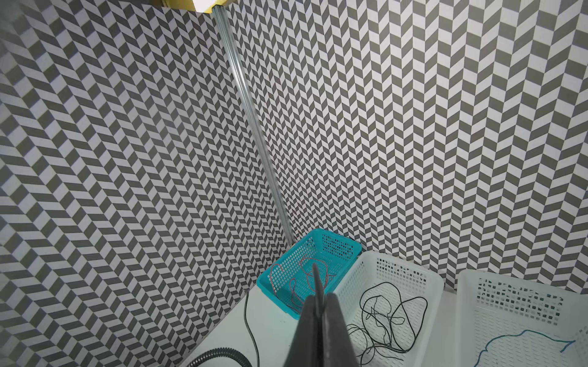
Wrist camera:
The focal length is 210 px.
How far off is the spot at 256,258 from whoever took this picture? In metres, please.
0.927 m

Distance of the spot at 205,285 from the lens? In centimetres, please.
75.2 cm

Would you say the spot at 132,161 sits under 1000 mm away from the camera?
Yes

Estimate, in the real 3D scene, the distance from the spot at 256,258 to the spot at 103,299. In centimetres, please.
49.6 cm

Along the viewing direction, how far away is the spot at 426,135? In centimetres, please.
49.2 cm

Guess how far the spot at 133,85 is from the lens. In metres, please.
0.551 m

